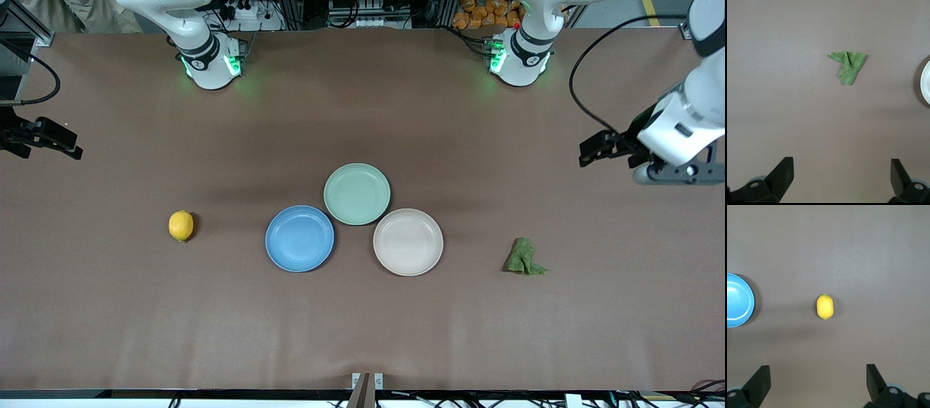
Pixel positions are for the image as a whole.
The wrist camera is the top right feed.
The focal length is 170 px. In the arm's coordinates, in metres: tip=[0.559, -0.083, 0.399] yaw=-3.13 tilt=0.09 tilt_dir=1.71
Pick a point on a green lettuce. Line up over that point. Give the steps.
Green lettuce: pixel (849, 65)
Where the gripper would land: (848, 101)
Offset right in the picture ≈ 0.005 m
Offset up in the picture ≈ 0.118 m
Picture right, in the arm's axes = (cos(yaw), sin(yaw)) = (cos(-3.13), sin(-3.13)) = (-1.000, -0.012)
Picture up, in the arm's axes = (-sin(yaw), cos(yaw)) = (0.012, -1.000)
Move = offset right * picture right + offset up * picture up = 0.005 * (-1.000, -0.012) + 0.118 * (0.012, -1.000) = (-0.004, -0.118) m
New position = tip + move = (0.559, -0.083) + (-0.004, -0.118) = (0.555, -0.201) m
Distance to move = sqrt((-0.004)^2 + (-0.118)^2) = 0.118 m
Lined up to begin with (within 0.02 m)? 0.118 >= 0.02, so no
